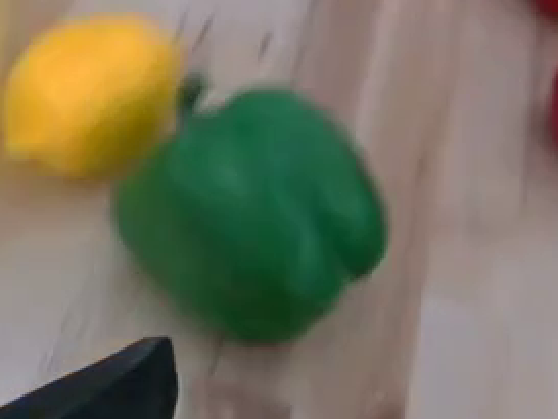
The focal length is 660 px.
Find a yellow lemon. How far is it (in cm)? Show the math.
Location: (95, 74)
Edge pixels: (93, 19), (93, 174)
Apparent size = 174 - 19 = 155 px
Real size ≈ 5.4 cm
Depth = focal length * real size / apparent size = 660 * 5.4 / 155 = 23.0 cm
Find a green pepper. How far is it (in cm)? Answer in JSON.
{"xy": [248, 205], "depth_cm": 19.2}
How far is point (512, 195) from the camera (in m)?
0.319
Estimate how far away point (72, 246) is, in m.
0.240
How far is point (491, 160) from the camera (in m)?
0.323
